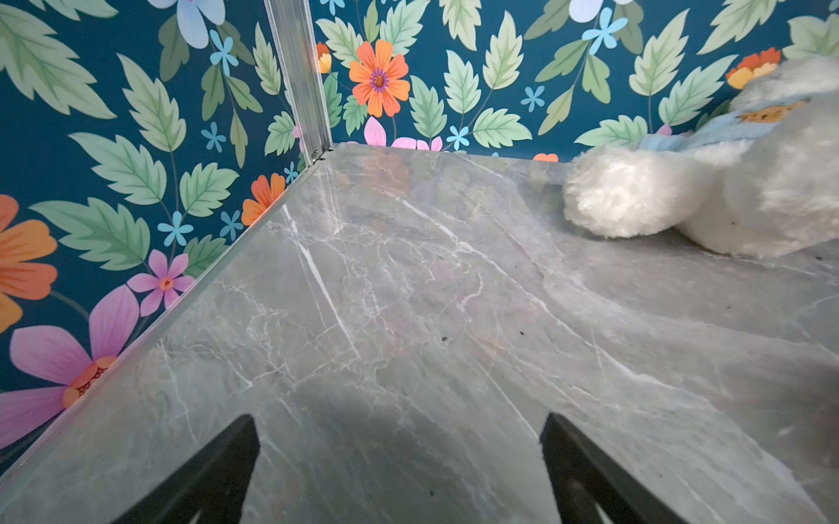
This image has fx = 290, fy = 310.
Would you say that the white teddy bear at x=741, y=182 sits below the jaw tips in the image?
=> no
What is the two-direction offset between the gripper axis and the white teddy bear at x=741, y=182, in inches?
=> right: 8.8 in, then up: 1.8 in
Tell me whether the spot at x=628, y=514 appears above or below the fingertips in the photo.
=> below
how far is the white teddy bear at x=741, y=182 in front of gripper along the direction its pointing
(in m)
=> 0.134 m
